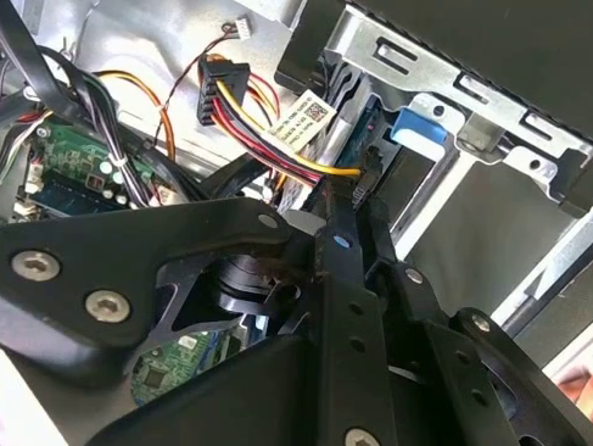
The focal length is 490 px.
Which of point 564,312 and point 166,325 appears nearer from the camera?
point 166,325

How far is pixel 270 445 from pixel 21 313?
0.04 meters

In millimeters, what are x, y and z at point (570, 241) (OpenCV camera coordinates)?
(88, 6, 151)

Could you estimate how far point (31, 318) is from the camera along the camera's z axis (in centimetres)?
6.4

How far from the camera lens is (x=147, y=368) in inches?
15.95

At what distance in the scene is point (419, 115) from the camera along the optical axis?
0.14m

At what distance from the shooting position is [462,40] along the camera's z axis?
0.12 meters

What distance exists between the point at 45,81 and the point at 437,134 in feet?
0.48

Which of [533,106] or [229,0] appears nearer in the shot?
[533,106]

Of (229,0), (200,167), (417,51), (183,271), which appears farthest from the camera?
(200,167)

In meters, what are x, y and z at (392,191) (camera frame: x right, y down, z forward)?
(0.033, -0.010, 0.163)

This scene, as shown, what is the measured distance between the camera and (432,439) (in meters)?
0.08

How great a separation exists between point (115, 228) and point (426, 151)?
0.10m

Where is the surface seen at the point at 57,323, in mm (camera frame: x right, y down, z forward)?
(-32, 13, 64)

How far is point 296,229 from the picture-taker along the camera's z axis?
0.392 feet

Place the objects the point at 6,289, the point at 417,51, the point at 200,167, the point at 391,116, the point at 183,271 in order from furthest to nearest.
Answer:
the point at 200,167 → the point at 391,116 → the point at 417,51 → the point at 183,271 → the point at 6,289

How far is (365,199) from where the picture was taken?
159mm

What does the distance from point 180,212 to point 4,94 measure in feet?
0.69

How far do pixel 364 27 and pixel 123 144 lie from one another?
0.17 meters

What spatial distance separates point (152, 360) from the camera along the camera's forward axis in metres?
0.40

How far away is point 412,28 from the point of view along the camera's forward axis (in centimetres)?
11.8

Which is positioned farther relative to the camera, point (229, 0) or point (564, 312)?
point (229, 0)
